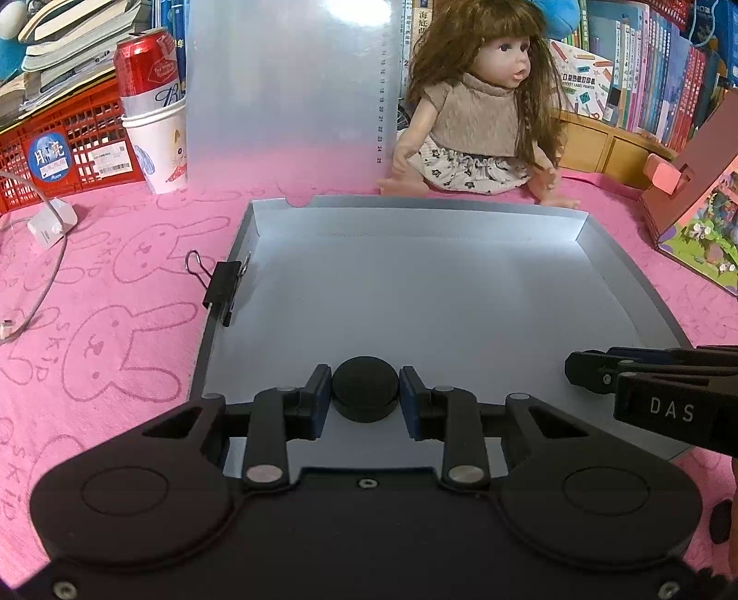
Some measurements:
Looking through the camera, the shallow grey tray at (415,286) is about 22.8 centimetres away.
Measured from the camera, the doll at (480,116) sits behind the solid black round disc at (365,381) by 14.0 centimetres.
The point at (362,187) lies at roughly 33.1 centimetres from the camera.
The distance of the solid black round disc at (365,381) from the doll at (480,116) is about 28.7 centimetres.
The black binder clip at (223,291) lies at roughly 17.3 centimetres from the camera.
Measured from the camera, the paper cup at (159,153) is 29.2 centimetres away.
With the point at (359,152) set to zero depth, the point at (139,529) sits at -28.8 centimetres.
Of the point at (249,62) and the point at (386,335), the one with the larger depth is the point at (249,62).
